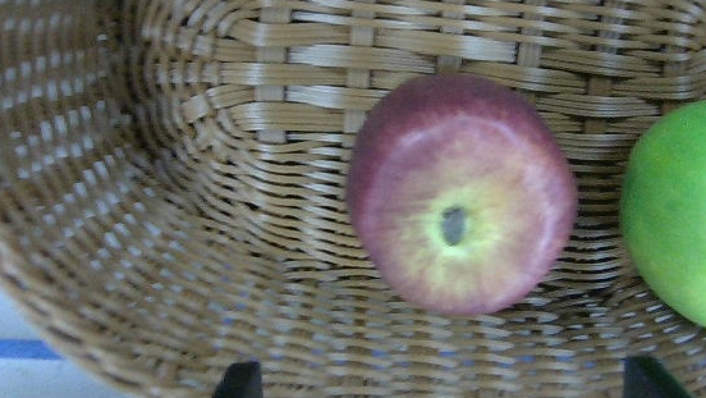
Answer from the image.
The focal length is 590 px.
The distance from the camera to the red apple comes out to 174 mm.
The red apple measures 66 mm across.
